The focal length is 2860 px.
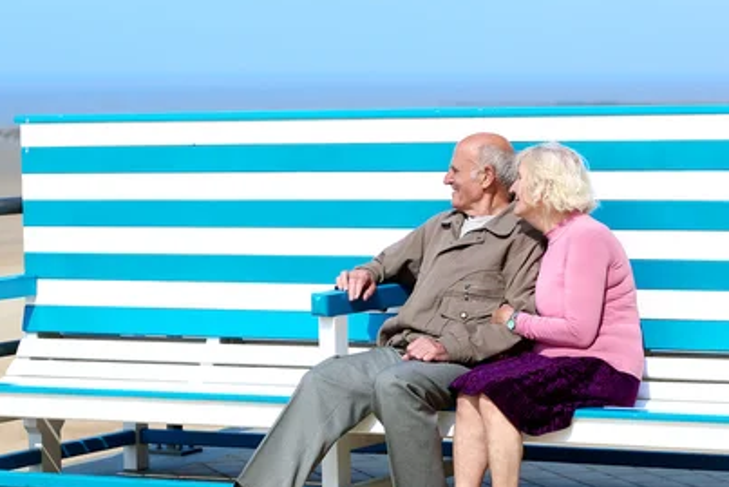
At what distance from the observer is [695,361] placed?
8.56 meters

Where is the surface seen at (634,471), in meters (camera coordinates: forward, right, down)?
(10.28, 0.97, 0.82)

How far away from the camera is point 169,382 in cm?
951

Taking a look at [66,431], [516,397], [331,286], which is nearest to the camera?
[516,397]

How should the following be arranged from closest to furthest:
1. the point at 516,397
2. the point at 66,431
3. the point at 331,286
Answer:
the point at 516,397
the point at 331,286
the point at 66,431

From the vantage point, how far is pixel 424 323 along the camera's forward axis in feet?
28.1

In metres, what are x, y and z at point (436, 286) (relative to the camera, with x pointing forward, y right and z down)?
(8.58, 0.22, 0.13)

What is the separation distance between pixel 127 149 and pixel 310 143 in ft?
2.58

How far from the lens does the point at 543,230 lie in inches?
329

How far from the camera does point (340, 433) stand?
27.1ft

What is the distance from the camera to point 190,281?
9.77 m

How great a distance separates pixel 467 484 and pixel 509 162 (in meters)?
1.13

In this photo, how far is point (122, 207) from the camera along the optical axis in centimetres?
996

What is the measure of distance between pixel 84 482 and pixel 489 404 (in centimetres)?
172

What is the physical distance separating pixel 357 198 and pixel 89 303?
1.19 m

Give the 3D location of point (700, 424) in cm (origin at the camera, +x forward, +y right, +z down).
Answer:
(777, 92, 49)

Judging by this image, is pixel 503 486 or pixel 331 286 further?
pixel 331 286

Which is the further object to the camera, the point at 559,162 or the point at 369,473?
the point at 369,473

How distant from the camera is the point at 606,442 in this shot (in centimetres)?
789

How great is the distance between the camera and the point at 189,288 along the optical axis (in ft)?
32.1

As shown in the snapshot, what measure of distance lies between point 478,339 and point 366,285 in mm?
563

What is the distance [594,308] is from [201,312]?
199cm
